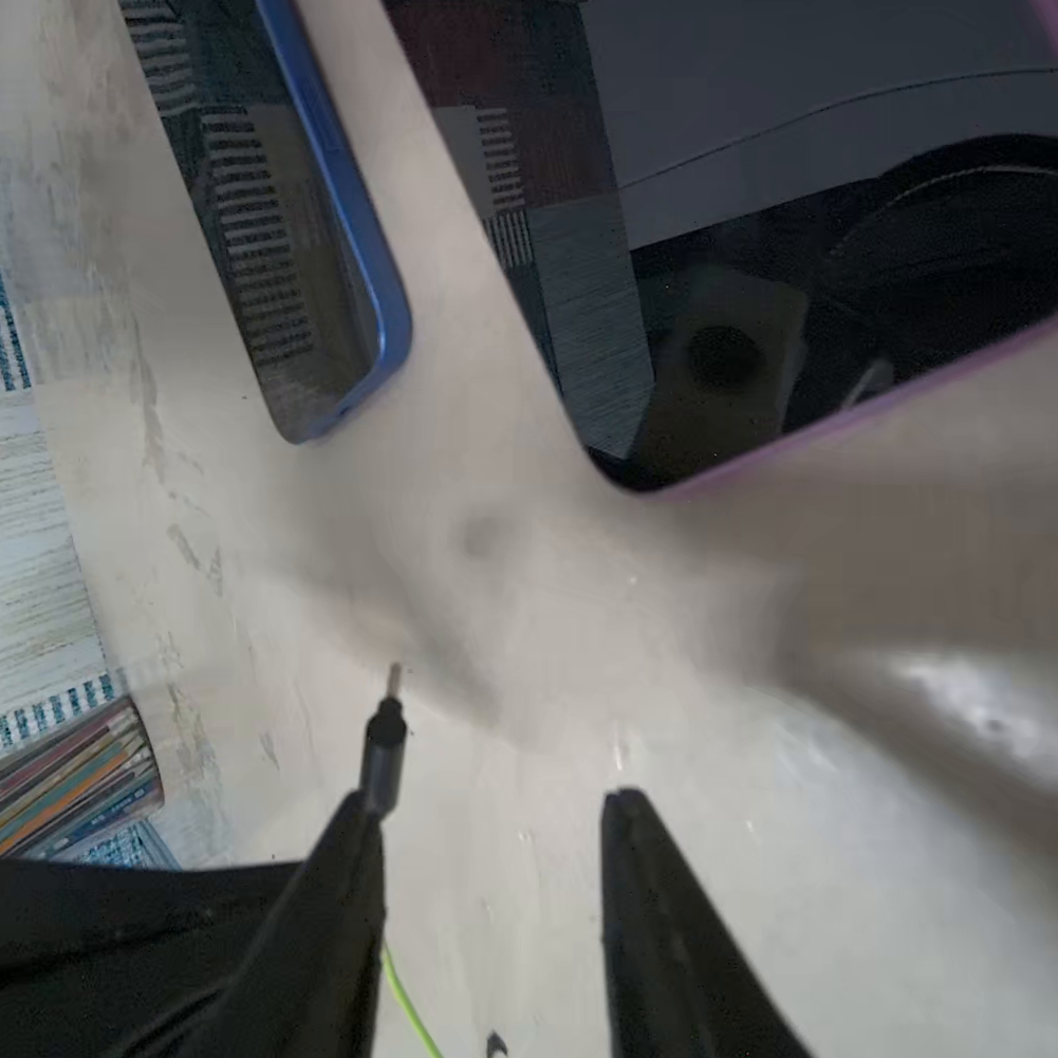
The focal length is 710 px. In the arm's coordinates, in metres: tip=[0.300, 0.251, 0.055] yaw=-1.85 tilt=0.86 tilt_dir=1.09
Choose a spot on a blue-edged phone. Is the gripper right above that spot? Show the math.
Blue-edged phone: pixel (233, 77)
Going straight down, the gripper lands at: (679, 705)
Gap right in the image ≈ -0.133 m
Gap up in the image ≈ 0.102 m
Image right, in the arm's axes = (cos(yaw), sin(yaw)) = (cos(-1.85), sin(-1.85)) = (-0.276, -0.961)
Image up, in the arm's axes = (-sin(yaw), cos(yaw)) = (0.961, -0.276)
Move = gap right × image right + gap up × image up = -0.133 × (-0.276, -0.961) + 0.102 × (0.961, -0.276) = (0.135, 0.100) m
New position = tip + move = (0.300, 0.251) + (0.135, 0.100) = (0.435, 0.351) m
Distance to move = √(0.135² + 0.100²) = 0.168 m
Lined up (within 0.02 m)? 0.168 ≥ 0.02, so no
